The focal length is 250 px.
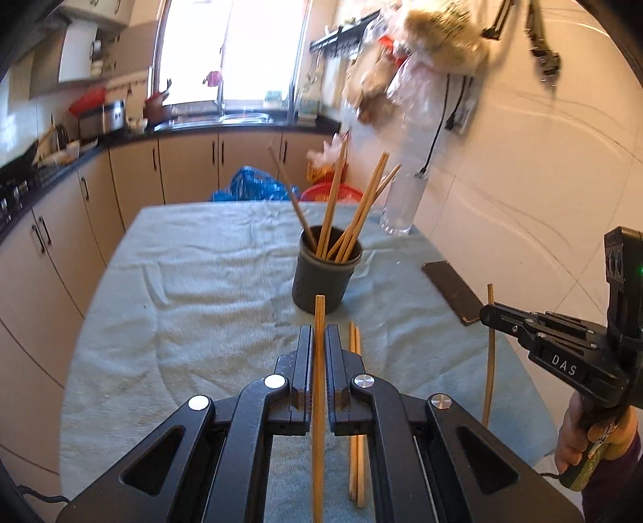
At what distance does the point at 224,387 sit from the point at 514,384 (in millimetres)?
431

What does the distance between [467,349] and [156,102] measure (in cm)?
195.6

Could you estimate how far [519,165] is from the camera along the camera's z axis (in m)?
0.39

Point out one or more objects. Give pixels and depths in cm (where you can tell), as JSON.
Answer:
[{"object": "dark grey utensil cup", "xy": [325, 275], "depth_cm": 29.6}, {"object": "pale green towel", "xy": [193, 305], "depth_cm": 31.4}, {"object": "black phone", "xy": [452, 291], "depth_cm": 42.7}, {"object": "glass mug", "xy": [404, 205]}]

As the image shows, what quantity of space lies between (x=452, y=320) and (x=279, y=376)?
15.26 inches

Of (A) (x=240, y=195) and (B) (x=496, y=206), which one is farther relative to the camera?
(A) (x=240, y=195)

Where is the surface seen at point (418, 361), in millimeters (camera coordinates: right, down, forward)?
(137, 129, 306)

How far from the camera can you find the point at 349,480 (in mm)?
177

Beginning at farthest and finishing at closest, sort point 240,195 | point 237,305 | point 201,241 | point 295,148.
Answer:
point 295,148
point 240,195
point 201,241
point 237,305

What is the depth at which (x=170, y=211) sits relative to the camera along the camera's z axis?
0.49 metres

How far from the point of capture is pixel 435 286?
1.451ft

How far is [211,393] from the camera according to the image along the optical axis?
0.747 feet

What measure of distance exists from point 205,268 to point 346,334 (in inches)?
9.74

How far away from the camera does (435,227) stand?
0.71m

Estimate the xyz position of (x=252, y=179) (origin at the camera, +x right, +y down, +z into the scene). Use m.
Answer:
(-0.257, -0.338, 0.877)

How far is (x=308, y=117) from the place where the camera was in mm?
1566

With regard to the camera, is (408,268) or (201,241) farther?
(408,268)

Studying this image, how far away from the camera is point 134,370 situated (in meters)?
0.22
